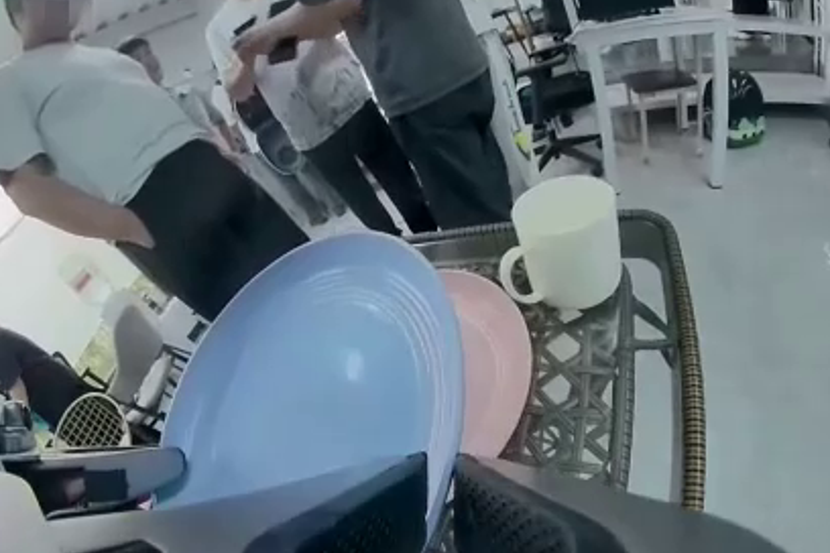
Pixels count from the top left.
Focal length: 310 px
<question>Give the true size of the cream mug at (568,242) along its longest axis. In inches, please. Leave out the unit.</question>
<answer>4.5</answer>
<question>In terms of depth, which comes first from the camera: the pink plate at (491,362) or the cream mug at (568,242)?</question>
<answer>cream mug</answer>
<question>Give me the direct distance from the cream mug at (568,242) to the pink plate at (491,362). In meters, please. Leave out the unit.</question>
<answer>0.113</answer>
